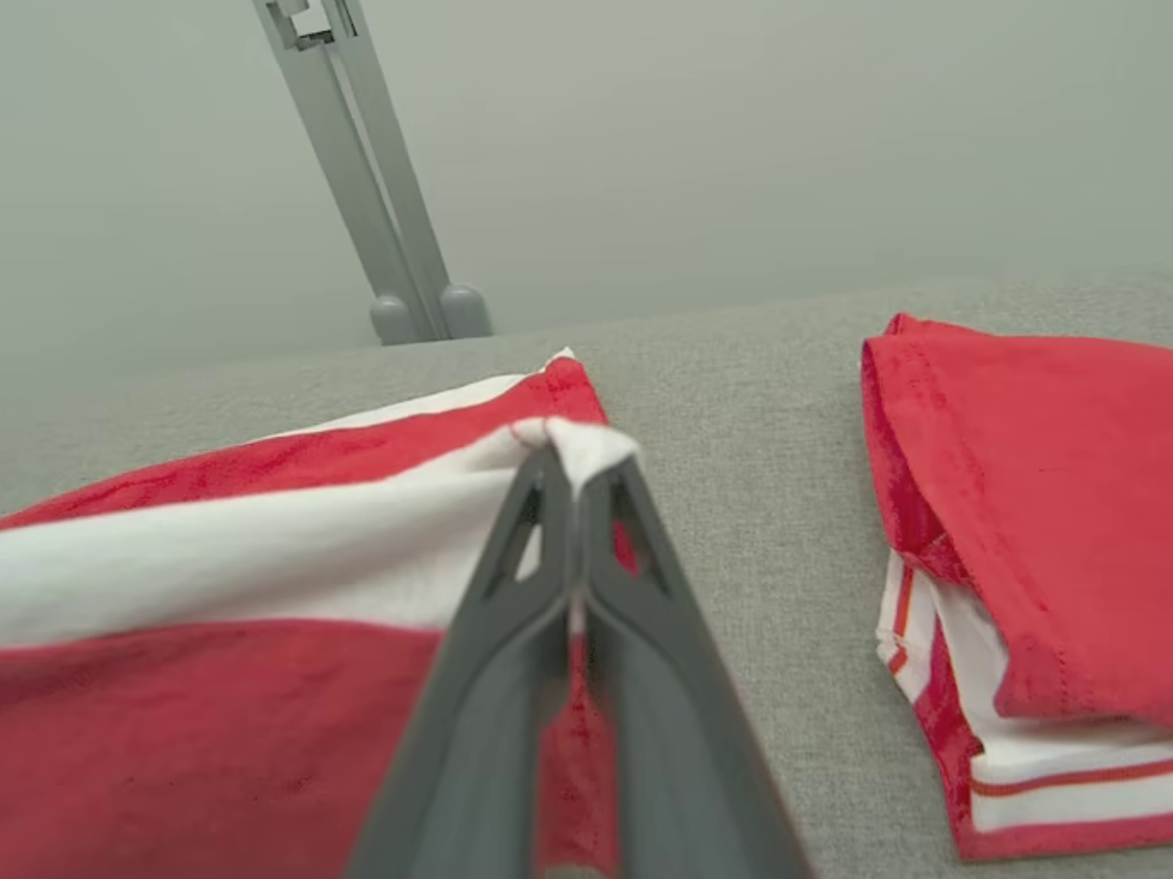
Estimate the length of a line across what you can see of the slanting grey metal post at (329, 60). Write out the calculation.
Physical size ≈ 7.7 cm
Edge pixels: (285, 78), (370, 45)
Size in the image = √((370 - 285)² + (78 - 45)²) = 91 px
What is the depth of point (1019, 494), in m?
0.244
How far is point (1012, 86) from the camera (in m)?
0.617
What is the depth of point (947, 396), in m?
0.292
